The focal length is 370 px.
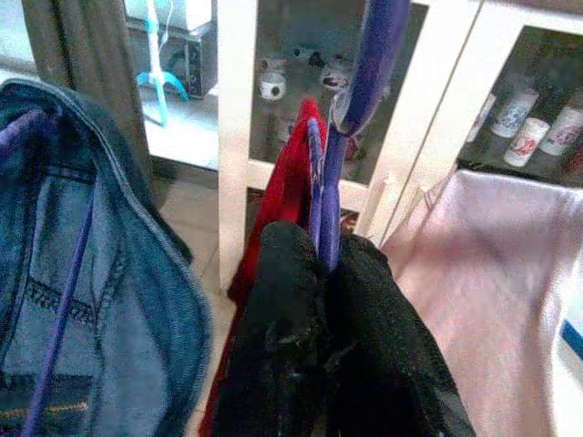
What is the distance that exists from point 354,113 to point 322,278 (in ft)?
0.107

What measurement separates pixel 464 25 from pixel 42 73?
941 mm

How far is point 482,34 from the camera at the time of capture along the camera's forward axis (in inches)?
19.27

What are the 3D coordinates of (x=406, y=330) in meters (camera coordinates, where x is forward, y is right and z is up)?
(0.062, 0.020, -0.020)

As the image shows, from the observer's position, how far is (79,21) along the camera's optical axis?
0.759 m

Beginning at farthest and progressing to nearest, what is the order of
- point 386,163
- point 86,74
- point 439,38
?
1. point 86,74
2. point 386,163
3. point 439,38

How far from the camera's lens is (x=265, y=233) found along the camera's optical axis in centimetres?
8.3

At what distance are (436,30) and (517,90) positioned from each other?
0.994 ft

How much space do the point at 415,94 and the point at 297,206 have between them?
478 millimetres

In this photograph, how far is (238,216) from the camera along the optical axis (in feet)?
2.593

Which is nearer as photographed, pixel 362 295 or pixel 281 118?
pixel 362 295

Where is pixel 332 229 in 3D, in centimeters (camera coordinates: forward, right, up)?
(8.4, 1.0, -0.4)

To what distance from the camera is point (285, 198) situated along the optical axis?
0.166m

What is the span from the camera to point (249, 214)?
2.628 ft

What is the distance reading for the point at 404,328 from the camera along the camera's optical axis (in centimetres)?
6.2

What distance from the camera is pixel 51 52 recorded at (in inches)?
33.39

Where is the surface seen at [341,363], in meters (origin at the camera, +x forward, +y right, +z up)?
(0.064, 0.009, -0.026)

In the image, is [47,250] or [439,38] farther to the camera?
[439,38]

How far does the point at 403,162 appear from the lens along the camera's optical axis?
25.28 inches

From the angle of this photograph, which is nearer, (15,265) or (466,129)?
(15,265)

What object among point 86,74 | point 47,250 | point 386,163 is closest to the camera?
point 47,250

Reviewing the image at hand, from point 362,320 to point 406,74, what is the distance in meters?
0.558

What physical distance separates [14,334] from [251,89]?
1.601 ft
